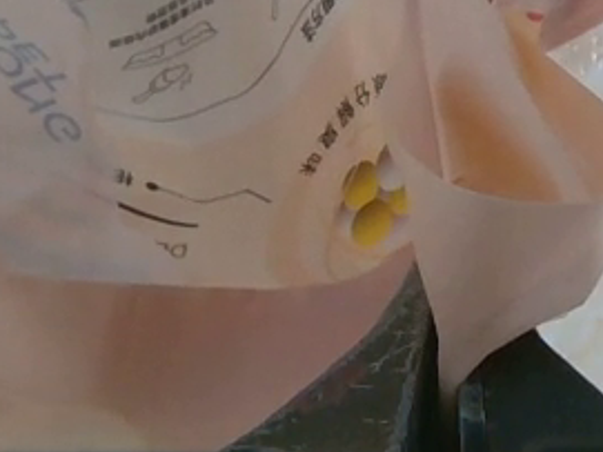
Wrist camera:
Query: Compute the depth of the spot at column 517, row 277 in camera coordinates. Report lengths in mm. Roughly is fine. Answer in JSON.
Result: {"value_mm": 113}
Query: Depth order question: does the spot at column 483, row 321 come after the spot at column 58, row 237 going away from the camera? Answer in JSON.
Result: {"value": false}
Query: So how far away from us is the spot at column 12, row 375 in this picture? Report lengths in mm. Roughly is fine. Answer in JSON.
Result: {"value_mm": 194}
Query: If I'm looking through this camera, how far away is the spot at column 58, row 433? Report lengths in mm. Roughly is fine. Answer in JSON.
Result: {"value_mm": 188}
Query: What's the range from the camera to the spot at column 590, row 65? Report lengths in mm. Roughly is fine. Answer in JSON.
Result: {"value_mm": 329}
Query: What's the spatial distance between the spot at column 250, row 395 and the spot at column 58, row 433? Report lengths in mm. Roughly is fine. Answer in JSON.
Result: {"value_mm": 34}
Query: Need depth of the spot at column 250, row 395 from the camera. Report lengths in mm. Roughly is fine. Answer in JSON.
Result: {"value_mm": 190}
